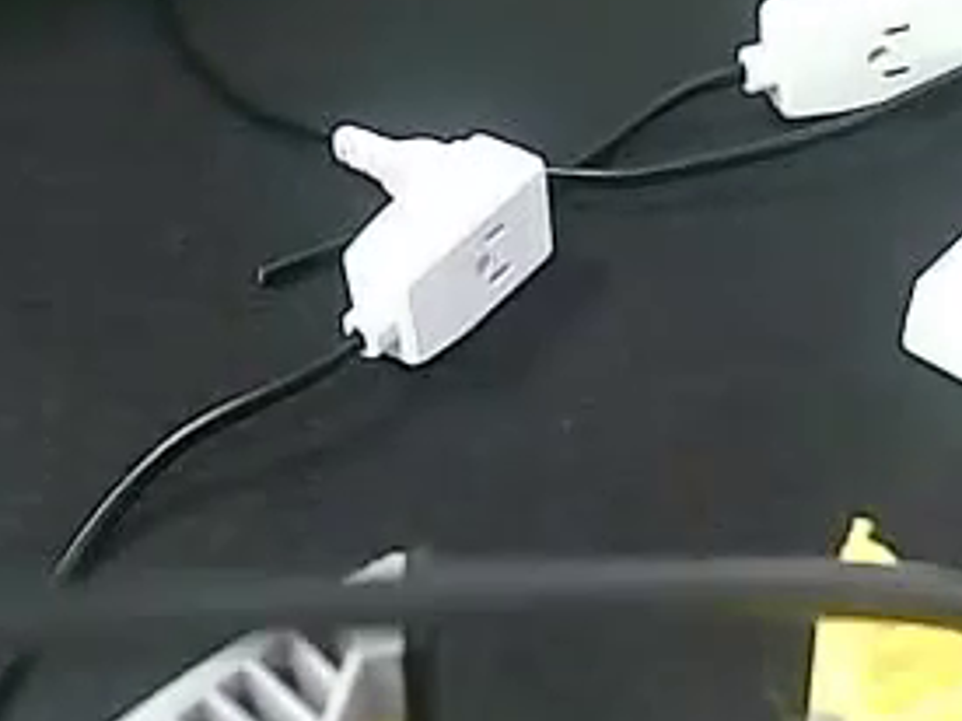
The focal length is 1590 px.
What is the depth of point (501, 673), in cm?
29.0
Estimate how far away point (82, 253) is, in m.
0.36
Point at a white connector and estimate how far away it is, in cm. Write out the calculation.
Location: (463, 232)
Opposite edges: (439, 142), (451, 341)
Span in pixels = √((451 - 439)² + (341 - 142)²) = 199 px
Actual span ≈ 4.3 cm
Depth = focal length × actual span / span in pixels = 1590 × 4.3 / 199 = 34.4 cm
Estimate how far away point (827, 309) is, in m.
0.34
